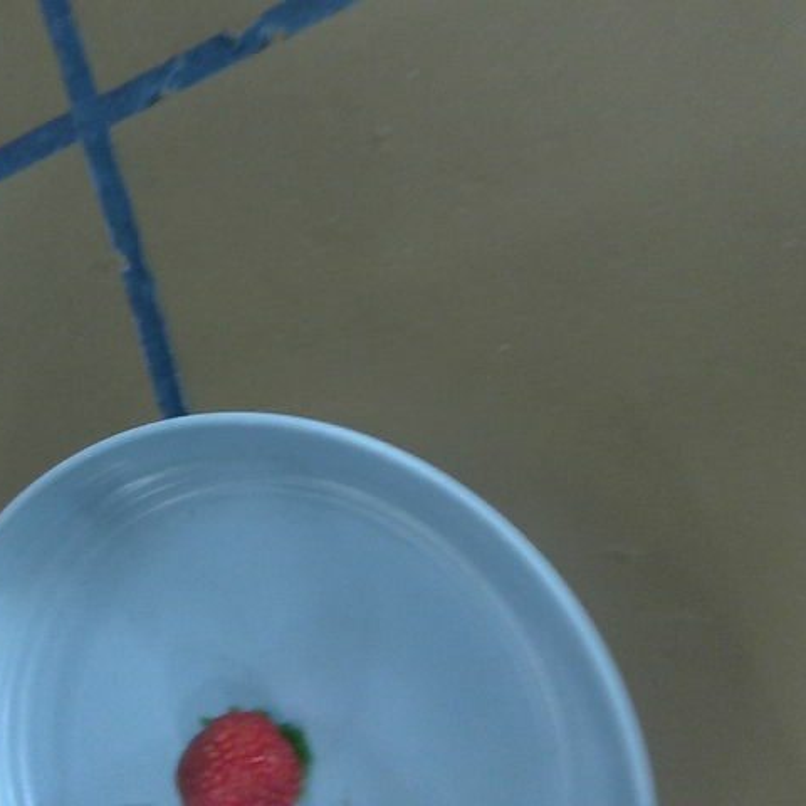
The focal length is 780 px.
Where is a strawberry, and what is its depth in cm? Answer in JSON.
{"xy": [245, 759], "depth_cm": 21.3}
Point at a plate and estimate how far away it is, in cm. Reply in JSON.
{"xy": [209, 563], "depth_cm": 22.1}
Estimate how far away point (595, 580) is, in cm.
19.3
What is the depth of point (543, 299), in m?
0.199
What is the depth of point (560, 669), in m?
0.188
